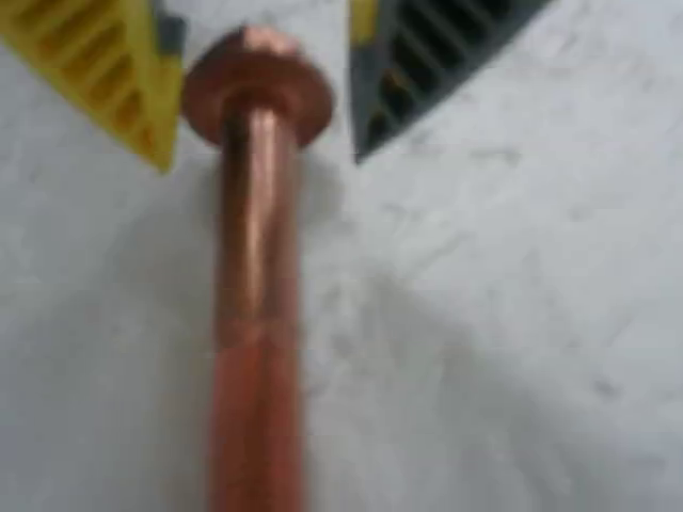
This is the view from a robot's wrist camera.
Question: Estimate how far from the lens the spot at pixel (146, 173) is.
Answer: 15.5 centimetres

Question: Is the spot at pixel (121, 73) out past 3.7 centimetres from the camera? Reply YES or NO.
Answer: YES

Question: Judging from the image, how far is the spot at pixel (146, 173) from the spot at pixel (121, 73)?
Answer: 7.4 centimetres

